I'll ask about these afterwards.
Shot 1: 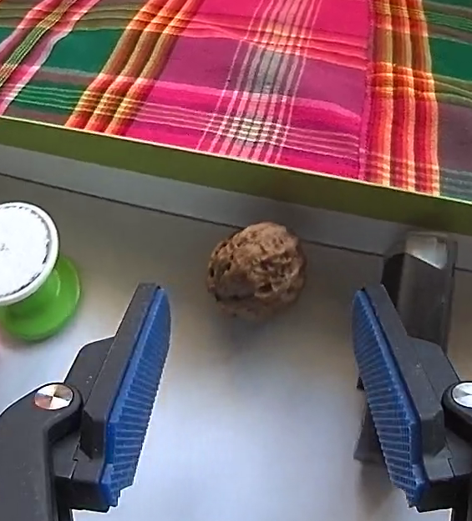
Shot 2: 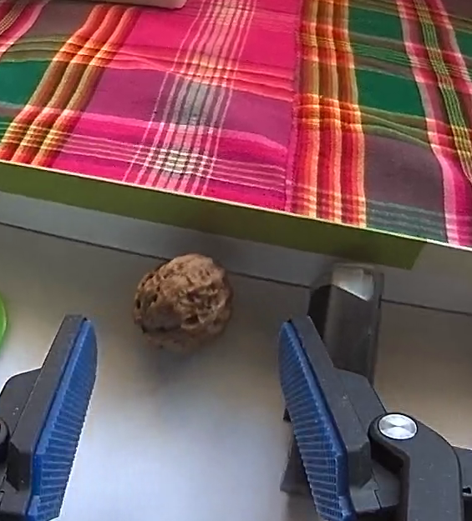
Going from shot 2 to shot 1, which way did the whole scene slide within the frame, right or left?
Right.

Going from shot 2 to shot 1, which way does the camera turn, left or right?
Left.

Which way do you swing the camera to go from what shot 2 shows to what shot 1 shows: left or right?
Left.

